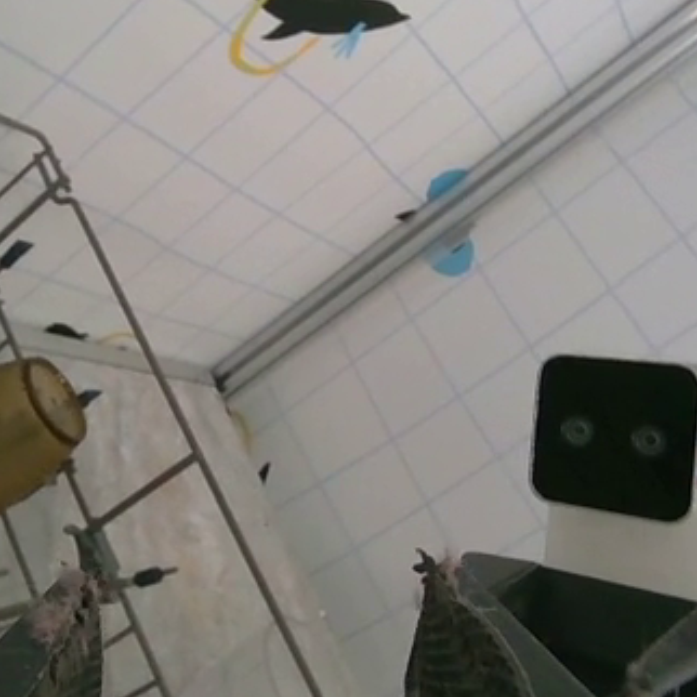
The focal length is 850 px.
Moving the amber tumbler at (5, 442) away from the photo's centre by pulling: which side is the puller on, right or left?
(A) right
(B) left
B
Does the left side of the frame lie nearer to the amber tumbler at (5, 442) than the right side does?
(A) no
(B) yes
B
